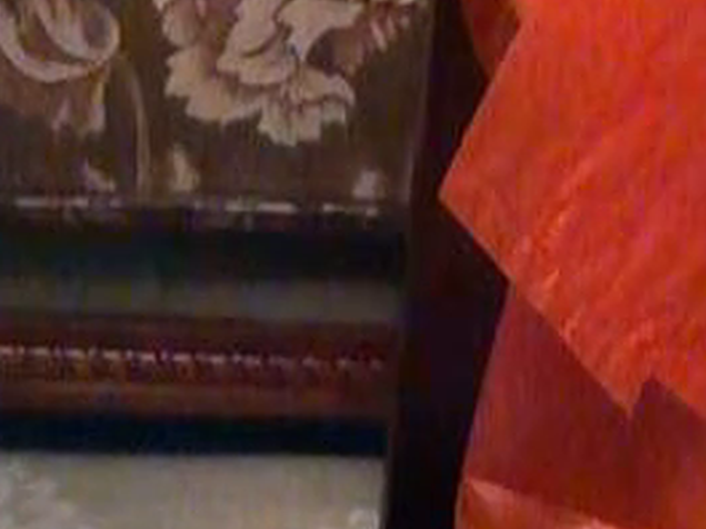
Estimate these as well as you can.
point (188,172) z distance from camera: 33.4 inches
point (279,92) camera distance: 33.9 inches
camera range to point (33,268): 37.0 inches
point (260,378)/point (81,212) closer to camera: point (81,212)
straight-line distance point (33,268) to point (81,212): 5.3 inches
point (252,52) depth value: 33.7 inches
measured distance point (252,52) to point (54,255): 11.2 inches
